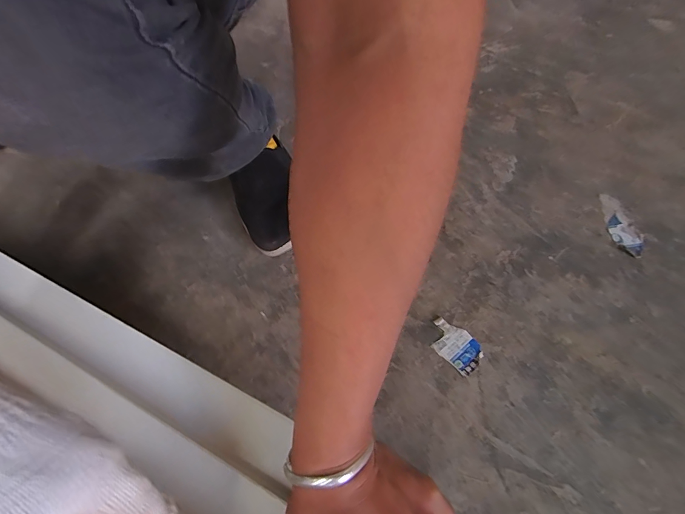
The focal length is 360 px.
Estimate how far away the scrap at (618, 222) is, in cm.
51.9
